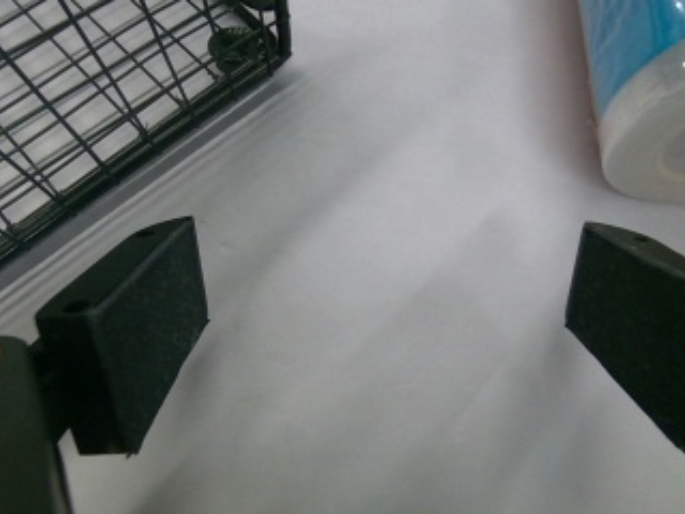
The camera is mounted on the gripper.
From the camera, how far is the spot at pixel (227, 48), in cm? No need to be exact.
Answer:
I'd estimate 13 centimetres.
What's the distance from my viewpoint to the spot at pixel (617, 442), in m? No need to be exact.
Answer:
0.11 metres, roughly.
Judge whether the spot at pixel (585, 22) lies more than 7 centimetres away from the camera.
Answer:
Yep.
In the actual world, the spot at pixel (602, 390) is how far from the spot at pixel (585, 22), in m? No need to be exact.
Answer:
Somewhere around 0.10 metres.
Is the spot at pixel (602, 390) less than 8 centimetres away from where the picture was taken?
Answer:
Nope.
